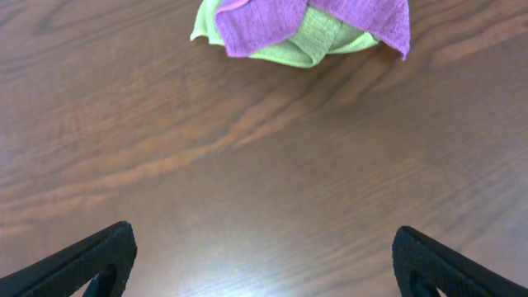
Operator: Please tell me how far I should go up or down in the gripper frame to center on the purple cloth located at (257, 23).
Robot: up: 2.9 inches
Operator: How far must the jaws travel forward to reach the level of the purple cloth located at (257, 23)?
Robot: ~9.7 inches
